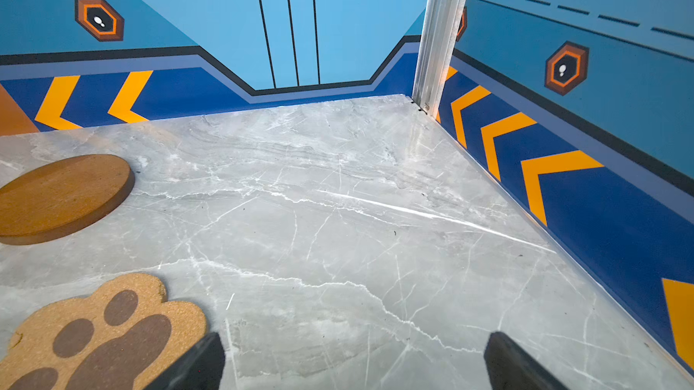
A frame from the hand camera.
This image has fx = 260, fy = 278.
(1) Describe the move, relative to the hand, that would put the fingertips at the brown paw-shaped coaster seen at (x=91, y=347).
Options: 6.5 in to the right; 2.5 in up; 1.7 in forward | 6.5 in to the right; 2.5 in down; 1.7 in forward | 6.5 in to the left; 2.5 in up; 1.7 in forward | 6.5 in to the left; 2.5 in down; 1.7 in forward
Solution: 6.5 in to the left; 2.5 in down; 1.7 in forward
